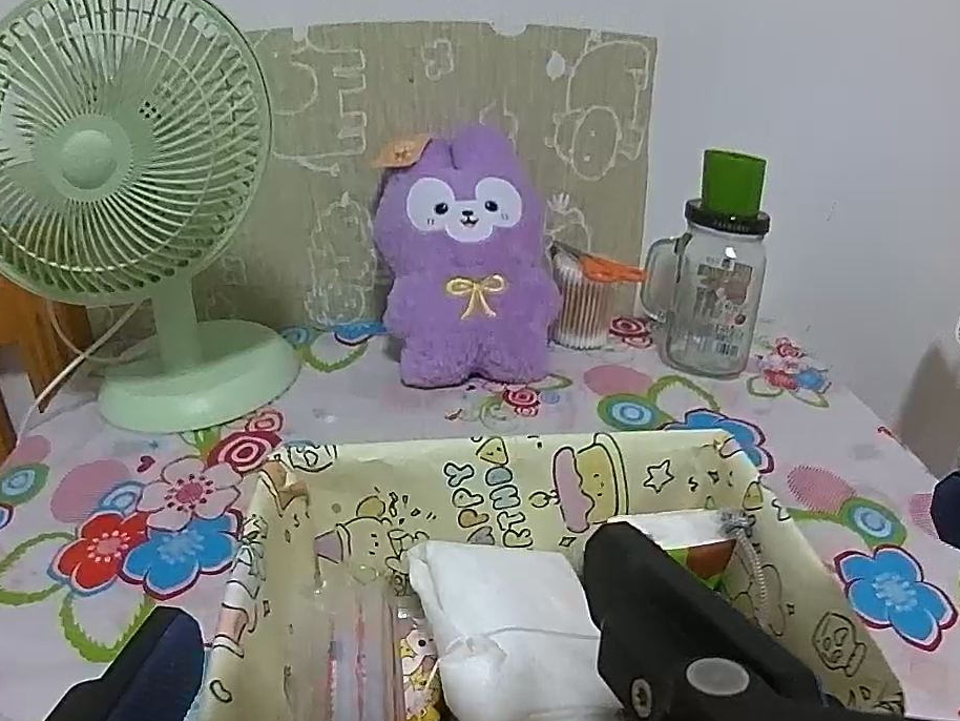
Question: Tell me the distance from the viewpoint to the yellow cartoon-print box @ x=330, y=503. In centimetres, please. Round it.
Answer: I'd estimate 26 centimetres.

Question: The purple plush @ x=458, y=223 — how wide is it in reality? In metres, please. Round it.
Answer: 0.12 metres or so.

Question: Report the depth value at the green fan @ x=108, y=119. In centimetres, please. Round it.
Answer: Depth: 30 centimetres.

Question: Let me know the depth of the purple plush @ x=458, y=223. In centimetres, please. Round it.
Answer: That's 48 centimetres.

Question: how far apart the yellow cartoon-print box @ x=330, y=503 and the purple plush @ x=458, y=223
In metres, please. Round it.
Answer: They're about 0.30 metres apart.

